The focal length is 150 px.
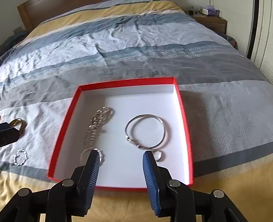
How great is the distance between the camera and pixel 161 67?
38.5 cm

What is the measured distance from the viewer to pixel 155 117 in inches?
10.72

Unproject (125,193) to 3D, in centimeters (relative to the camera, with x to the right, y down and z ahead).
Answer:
(-1.3, 11.6, 19.0)

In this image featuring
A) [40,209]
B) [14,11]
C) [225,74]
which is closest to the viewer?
[40,209]

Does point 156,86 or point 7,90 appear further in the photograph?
point 7,90

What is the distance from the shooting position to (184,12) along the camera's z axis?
133.3cm

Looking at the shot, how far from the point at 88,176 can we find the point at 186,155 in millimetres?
162

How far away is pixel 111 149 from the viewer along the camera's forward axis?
0.24 meters

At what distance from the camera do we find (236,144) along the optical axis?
0.696 ft

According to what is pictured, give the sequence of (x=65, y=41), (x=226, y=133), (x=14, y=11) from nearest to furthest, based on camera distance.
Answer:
(x=226, y=133), (x=65, y=41), (x=14, y=11)

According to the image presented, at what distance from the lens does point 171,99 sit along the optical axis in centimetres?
29.8

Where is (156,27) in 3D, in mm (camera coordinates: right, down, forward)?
(112, -435, 693)

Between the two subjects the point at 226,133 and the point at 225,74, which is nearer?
the point at 226,133

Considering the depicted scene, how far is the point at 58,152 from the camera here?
0.704 feet

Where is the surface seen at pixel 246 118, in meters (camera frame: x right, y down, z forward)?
(0.225, 0.013, 0.244)

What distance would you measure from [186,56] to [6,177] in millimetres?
578

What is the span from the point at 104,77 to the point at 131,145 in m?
0.22

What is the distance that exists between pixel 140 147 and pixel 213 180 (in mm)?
129

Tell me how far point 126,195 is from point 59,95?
30.1 centimetres

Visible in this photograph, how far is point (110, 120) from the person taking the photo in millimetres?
281

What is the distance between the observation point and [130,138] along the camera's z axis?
252mm

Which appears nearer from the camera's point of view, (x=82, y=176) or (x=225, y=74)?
(x=82, y=176)

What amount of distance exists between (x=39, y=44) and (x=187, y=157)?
115.1 cm
